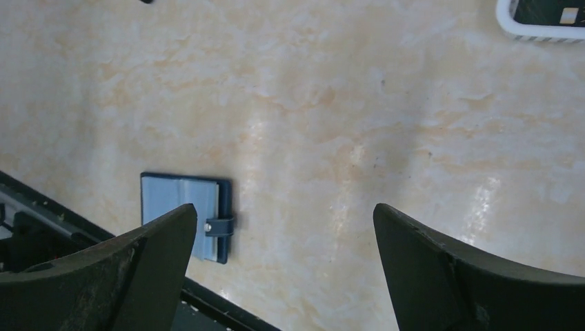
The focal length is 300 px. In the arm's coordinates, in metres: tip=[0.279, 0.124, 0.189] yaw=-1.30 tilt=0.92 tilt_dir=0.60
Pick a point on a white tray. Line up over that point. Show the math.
White tray: at (538, 34)
Where the gripper would land: (352, 185)
Gap right in the picture: about 0.144 m
Gap up in the picture: about 0.119 m
Picture right, in the arm's axes = (cos(yaw), sin(yaw)) = (cos(-1.30), sin(-1.30)) = (0.267, -0.964)
Picture up, in the arm's axes = (-sin(yaw), cos(yaw)) = (0.964, 0.267)
Move = gap right * picture right + gap up * picture up = 0.144 * (0.267, -0.964) + 0.119 * (0.964, 0.267) = (0.153, -0.107) m
Target = tip + move = (0.279, 0.124) + (0.153, -0.107) = (0.432, 0.017) m
Distance to move = sqrt(0.153^2 + (-0.107)^2) = 0.187 m
Lined up before the move (within 0.02 m)? 0.187 >= 0.02, so no
